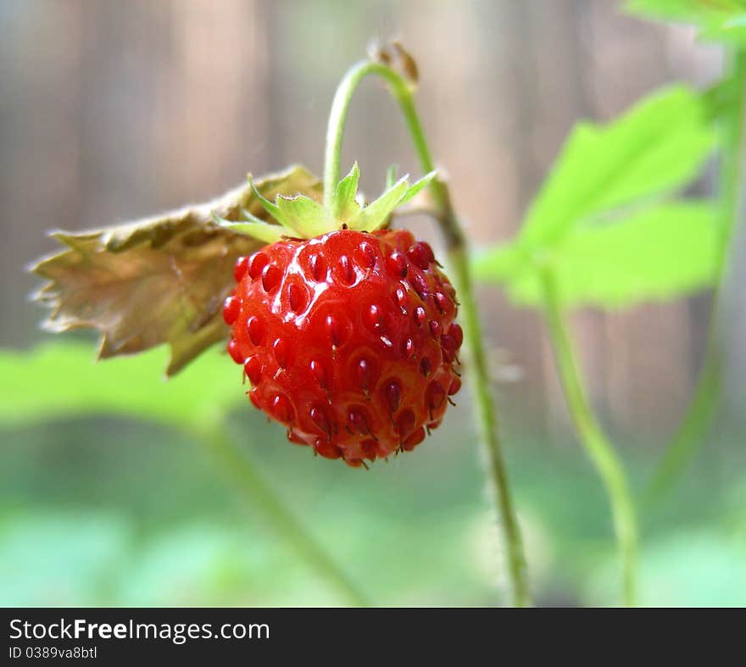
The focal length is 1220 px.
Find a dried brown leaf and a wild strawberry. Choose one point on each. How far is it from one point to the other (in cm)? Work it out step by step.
Dried brown leaf: pixel (158, 273), depth ≈ 6.6 cm
Wild strawberry: pixel (347, 338), depth ≈ 5.8 cm
Gap across the image ≈ 1.1 cm
Depth gap = 6.6 − 5.8 = 0.8 cm
Total distance = √(gap across the image² + depth gap²) = √(1.1² + 0.8²) = 1.4 cm
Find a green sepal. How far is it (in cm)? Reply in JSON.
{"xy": [252, 227], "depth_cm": 6.1}
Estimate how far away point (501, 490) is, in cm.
7.1
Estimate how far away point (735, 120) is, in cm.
8.3
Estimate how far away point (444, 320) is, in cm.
6.0
